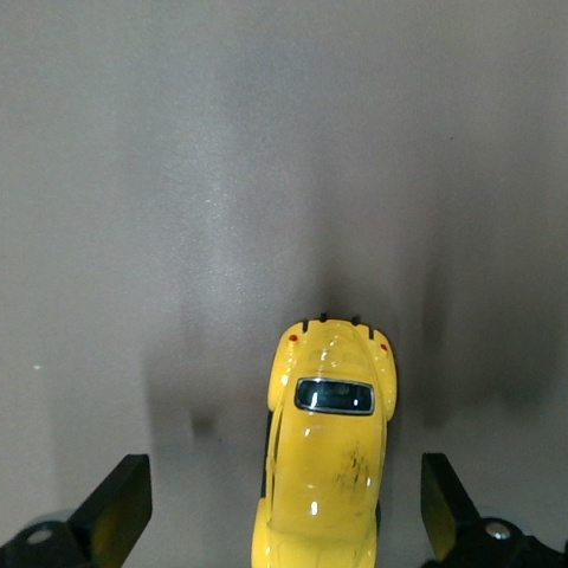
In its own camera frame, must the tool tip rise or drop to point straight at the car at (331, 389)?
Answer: Up
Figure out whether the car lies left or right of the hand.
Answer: Right
